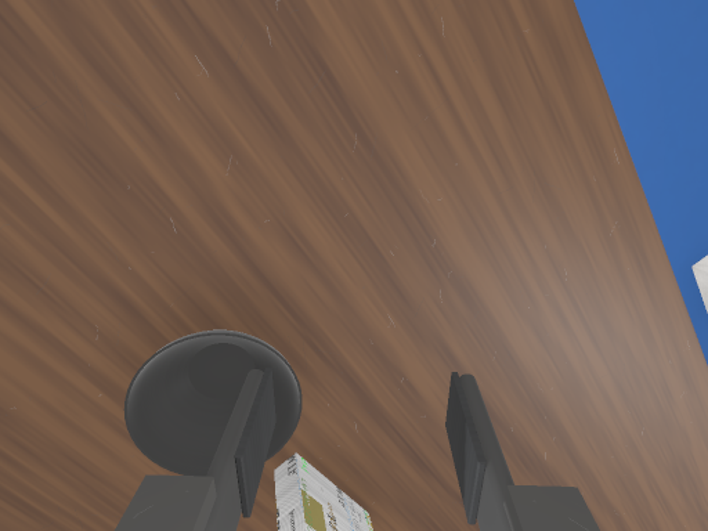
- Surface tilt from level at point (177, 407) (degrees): 51
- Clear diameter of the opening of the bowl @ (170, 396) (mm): 79
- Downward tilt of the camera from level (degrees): 68
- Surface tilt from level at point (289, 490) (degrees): 90
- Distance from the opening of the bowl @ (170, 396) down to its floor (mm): 34
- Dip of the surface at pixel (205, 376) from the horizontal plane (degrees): 0
